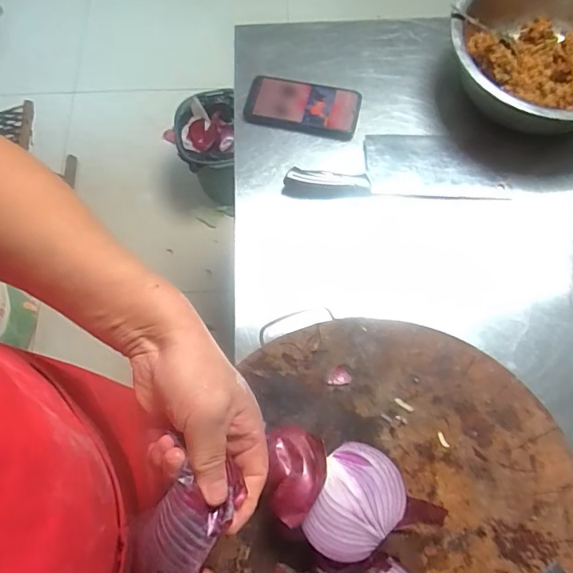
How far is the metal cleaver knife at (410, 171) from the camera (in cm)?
67.7
